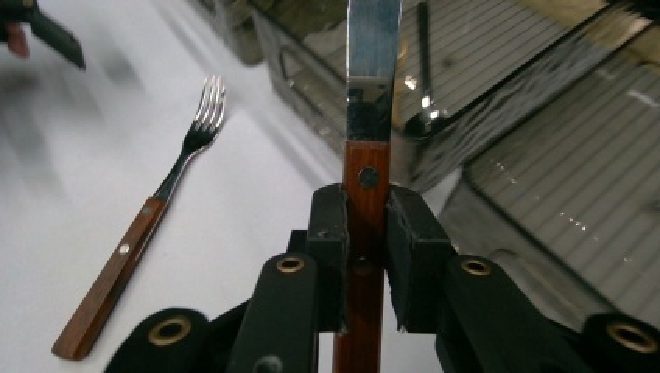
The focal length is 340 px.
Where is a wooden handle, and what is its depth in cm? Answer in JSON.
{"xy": [72, 347], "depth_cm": 17.8}
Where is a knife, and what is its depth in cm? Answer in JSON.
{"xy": [369, 36], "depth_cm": 8.3}
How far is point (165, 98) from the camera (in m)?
0.283
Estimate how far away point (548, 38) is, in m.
0.292
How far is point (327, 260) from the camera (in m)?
0.070
